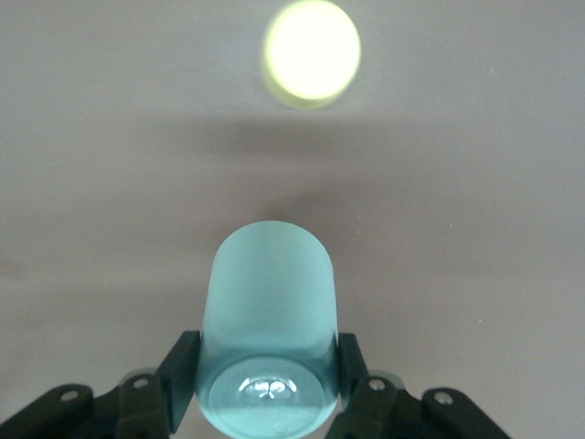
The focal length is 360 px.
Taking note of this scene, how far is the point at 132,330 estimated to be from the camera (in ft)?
1.249

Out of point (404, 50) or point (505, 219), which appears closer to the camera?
point (404, 50)

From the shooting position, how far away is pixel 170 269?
0.357 metres

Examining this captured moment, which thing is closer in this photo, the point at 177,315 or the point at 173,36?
the point at 173,36

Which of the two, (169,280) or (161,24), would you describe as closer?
(161,24)

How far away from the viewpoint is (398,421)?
0.339ft

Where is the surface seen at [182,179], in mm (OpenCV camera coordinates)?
(-104, -38, 326)

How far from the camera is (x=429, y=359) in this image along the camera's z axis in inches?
15.66

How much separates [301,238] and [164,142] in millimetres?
189

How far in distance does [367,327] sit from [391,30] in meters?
0.288

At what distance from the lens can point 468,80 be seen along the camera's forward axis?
30.0cm

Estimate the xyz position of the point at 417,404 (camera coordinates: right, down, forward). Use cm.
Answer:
(3.8, 5.7, 10.9)

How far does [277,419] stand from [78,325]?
0.334 metres

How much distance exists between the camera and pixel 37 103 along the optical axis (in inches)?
11.89

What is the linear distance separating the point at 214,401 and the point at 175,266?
0.802 ft

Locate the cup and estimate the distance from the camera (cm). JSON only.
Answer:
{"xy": [271, 303], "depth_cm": 14.2}

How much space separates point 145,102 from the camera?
11.94 inches

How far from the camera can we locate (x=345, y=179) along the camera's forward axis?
328 millimetres
